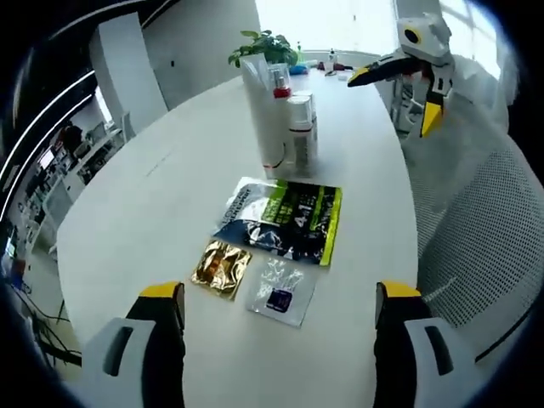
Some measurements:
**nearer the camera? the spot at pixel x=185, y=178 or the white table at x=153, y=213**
The white table at x=153, y=213

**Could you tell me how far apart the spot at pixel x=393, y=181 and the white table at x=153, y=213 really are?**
424 mm

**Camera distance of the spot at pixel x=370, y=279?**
164 mm

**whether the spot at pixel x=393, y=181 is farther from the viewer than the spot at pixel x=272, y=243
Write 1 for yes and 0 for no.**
1

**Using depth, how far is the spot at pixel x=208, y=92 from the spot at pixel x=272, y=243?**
1247 mm

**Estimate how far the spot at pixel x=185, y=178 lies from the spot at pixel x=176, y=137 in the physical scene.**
291 mm

